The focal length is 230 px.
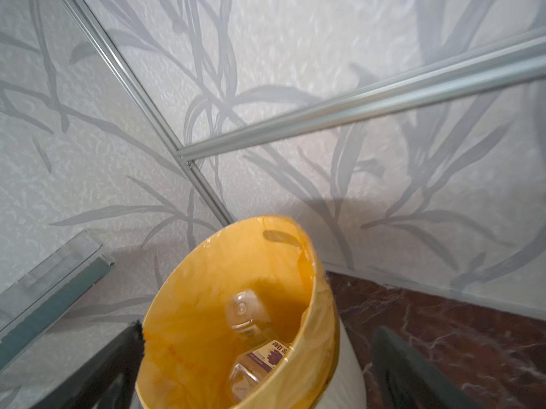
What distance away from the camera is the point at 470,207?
36.7cm

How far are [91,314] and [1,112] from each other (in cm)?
44.4

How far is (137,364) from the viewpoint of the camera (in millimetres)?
86

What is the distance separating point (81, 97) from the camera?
50.0 centimetres

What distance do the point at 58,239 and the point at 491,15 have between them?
2.504ft

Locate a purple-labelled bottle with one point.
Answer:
(263, 354)

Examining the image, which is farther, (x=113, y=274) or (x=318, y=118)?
(x=113, y=274)

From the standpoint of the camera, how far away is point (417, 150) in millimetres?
351

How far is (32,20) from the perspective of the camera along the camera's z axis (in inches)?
17.21

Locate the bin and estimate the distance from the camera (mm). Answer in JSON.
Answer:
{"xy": [311, 319], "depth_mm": 218}

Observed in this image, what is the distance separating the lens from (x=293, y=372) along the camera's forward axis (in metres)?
0.204

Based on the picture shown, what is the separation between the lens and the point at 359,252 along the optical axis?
21.92 inches

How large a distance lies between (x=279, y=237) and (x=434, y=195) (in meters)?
0.248

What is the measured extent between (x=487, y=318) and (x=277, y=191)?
434 millimetres

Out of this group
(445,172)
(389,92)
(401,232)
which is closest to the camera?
(389,92)

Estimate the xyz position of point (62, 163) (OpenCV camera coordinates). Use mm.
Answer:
(-473, -87, 476)

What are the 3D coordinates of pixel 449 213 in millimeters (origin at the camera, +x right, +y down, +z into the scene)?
(275, 13, 389)

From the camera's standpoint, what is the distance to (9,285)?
0.418 meters

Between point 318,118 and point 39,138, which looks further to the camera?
point 39,138
